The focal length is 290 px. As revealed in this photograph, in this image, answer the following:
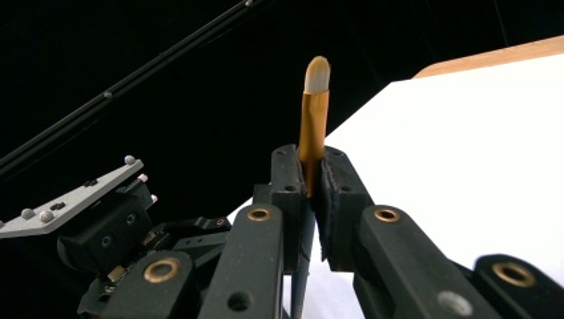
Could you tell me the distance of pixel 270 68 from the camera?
1157mm

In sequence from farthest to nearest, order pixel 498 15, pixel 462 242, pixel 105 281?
pixel 498 15 > pixel 462 242 > pixel 105 281

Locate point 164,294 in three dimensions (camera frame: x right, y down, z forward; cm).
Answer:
(-1.9, 2.2, 4.7)

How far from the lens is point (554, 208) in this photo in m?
0.19

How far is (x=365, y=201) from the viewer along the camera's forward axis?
0.08m

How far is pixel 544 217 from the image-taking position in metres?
0.19

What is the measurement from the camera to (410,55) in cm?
139.0

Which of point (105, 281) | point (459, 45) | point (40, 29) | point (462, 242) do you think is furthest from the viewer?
point (459, 45)

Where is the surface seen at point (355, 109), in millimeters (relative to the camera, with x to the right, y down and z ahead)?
(359, -239, 1394)

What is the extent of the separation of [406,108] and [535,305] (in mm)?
451

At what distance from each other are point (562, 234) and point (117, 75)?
108.7cm

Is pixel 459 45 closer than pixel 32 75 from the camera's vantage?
No

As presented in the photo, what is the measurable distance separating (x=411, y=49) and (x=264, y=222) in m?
1.55

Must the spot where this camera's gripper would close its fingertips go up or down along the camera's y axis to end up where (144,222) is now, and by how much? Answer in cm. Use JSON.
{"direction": "down", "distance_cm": 3.5}

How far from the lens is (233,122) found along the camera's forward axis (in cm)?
110.7

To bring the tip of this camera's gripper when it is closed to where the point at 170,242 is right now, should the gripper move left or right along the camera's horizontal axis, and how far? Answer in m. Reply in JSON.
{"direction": "left", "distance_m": 0.082}

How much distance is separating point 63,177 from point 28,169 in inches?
3.47

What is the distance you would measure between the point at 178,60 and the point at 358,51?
32.27 inches

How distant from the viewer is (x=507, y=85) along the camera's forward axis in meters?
0.34

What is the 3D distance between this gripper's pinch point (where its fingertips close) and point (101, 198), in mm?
132

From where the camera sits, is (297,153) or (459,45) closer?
(297,153)

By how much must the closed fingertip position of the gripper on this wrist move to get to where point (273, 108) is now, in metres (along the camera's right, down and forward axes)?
(-0.041, -0.213, 1.067)

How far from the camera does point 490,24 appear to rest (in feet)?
3.85

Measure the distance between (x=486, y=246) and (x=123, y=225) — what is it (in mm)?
237

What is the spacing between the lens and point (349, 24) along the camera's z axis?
1320mm

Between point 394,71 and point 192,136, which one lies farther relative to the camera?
point 394,71

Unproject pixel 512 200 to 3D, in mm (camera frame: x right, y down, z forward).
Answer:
(174, 31, 216)
